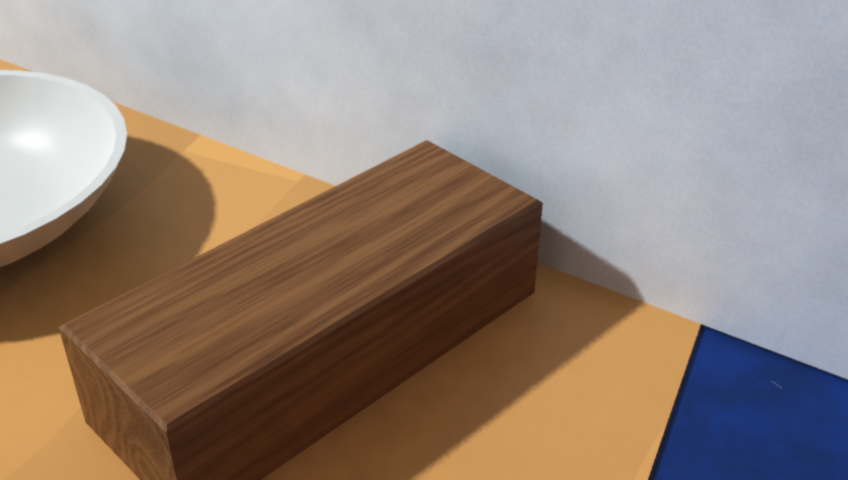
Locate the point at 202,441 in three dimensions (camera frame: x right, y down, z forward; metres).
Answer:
(-0.042, 0.038, 0.191)

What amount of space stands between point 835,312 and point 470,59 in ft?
0.338

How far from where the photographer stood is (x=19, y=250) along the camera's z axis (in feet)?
0.806

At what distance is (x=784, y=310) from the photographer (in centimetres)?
23.5

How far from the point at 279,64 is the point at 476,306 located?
3.74 inches

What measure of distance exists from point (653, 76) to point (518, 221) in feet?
0.147

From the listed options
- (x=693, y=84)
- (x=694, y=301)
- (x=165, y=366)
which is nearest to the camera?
(x=165, y=366)

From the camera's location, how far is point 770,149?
0.216 meters

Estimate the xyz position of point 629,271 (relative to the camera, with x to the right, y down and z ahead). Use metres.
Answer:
(0.052, 0.008, 0.254)

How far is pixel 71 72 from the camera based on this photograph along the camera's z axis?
0.342 metres

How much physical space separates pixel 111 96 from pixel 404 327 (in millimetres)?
165

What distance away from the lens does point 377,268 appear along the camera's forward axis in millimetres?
219

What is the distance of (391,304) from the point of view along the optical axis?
0.705 ft

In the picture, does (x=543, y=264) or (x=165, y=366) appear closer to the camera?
(x=165, y=366)

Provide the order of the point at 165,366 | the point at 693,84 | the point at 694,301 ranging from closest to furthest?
1. the point at 165,366
2. the point at 693,84
3. the point at 694,301

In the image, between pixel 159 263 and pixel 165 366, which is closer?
pixel 165 366

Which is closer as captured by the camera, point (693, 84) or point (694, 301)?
point (693, 84)

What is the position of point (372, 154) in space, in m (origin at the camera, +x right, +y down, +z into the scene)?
(-0.014, -0.024, 0.283)

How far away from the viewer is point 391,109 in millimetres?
270

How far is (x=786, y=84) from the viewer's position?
20.6cm

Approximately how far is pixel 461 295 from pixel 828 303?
0.271 ft

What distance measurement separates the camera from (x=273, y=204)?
11.42 inches

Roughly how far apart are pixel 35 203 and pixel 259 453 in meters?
0.121
